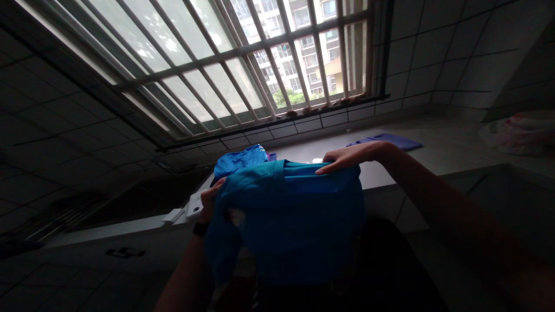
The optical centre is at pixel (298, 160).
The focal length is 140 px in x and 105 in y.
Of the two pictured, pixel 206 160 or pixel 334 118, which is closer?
pixel 334 118

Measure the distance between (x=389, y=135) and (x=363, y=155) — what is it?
20.03 inches

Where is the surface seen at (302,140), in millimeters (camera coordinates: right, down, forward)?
(26, -158, 819)

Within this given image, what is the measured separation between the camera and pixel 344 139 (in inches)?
29.89

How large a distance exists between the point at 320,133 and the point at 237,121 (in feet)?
1.552

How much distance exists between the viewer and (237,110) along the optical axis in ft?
2.457

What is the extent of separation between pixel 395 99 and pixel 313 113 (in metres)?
0.428

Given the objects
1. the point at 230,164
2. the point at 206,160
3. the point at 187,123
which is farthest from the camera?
the point at 206,160

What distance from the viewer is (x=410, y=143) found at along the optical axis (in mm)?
524

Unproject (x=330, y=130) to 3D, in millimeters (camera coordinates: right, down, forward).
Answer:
(189, -229, 801)

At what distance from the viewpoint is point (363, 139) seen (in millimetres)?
637

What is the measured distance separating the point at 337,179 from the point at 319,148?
1.665 feet

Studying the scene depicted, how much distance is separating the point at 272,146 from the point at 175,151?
57.8 cm

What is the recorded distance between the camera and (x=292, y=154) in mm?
707

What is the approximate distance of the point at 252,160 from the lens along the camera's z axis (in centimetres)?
54.5

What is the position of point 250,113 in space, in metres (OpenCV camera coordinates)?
(-0.250, -0.328, 0.717)

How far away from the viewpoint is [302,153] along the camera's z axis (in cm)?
70.5

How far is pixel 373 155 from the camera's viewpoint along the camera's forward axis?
222 mm

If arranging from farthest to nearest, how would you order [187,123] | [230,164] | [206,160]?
1. [206,160]
2. [187,123]
3. [230,164]

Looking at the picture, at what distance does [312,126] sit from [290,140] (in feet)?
0.533

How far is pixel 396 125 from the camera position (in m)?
0.727
